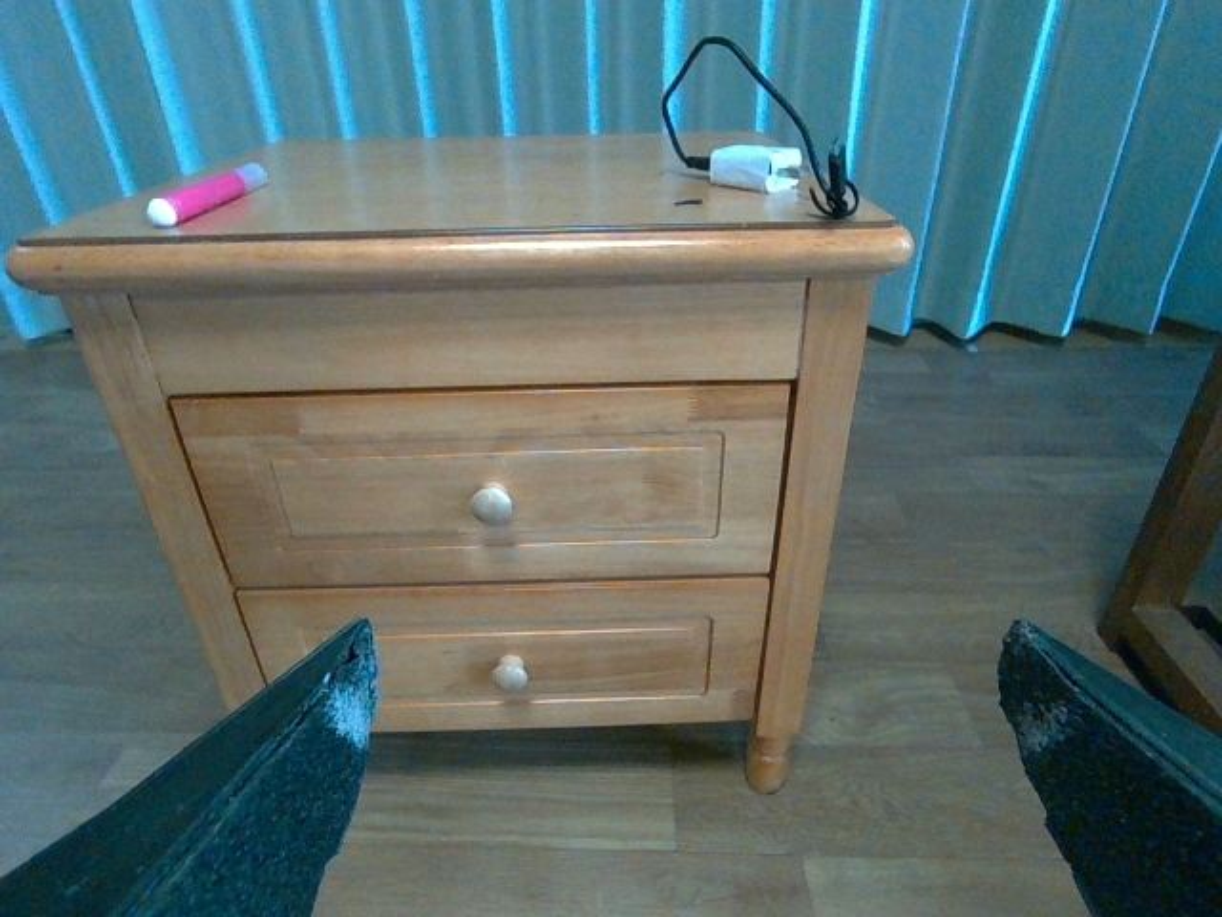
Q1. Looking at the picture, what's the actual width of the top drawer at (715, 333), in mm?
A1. 56 millimeters

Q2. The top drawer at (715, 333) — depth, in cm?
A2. 43.2 centimeters

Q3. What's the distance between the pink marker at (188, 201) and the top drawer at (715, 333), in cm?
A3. 31.3 centimeters

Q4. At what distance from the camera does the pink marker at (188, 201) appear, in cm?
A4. 43.5 centimeters

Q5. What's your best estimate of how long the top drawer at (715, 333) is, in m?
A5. 0.371 meters

